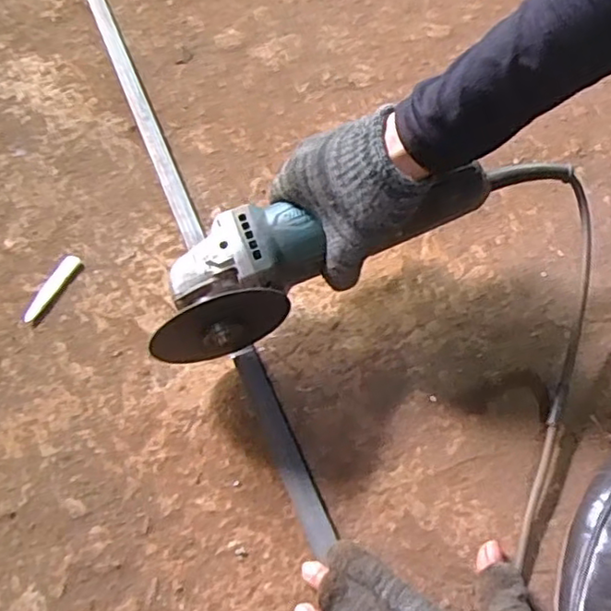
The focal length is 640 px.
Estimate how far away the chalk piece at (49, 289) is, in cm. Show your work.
Endpoints: (77, 256), (23, 322)
Actual size ≈ 7.5 cm
Size in pixels = sqrt((77 - 23)^2 + (322 - 256)^2) = 85 px
Distance = focal length * actual size / size in pixels = 640 * 7.5 / 85 = 56.5 cm
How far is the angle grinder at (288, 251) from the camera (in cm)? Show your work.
Endpoints: (155, 359), (475, 165)
Actual size ≈ 28.3 cm
Size in pixels = sqrt((475 - 155)^2 + (359 - 165)^2) = 374 px
Distance = focal length * actual size / size in pixels = 640 * 28.3 / 374 = 48.4 cm
